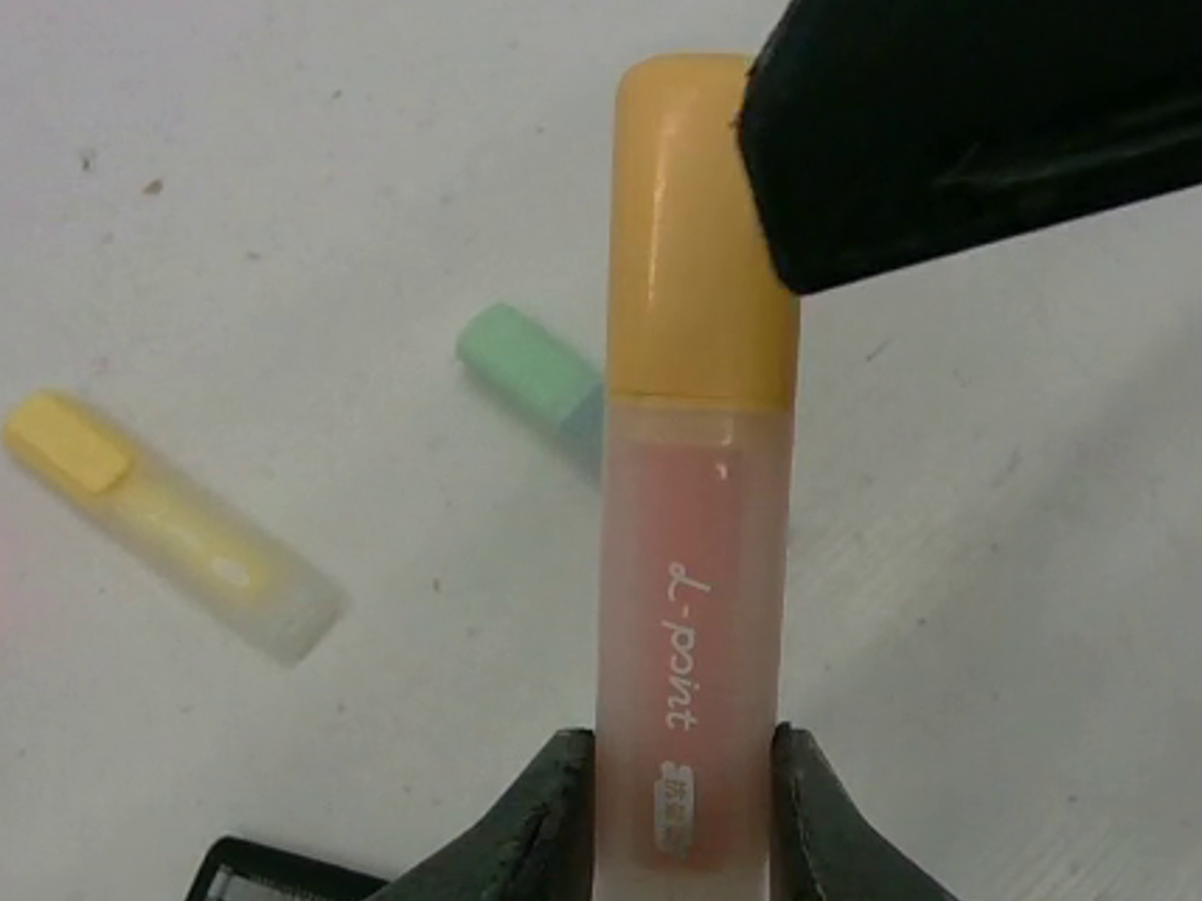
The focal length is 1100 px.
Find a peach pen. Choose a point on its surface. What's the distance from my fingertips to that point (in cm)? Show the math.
Where the fingertips would meet: pixel (701, 748), depth ≈ 14.8 cm
Peach pen: pixel (703, 326), depth ≈ 12.7 cm
Forward = object depth − fingertip depth = 12.7 − 14.8 = -2.1 cm
Right of the fingertips ≈ 0.1 cm
Down from the fingertips ≈ -5.2 cm
Straight-line distance = √(forward² + right² + down²) = √((-2.1)² + 0.1² + (-5.2)²) = 5.6 cm
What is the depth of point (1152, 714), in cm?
32.4
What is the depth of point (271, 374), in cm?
34.8
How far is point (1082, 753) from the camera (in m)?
0.318
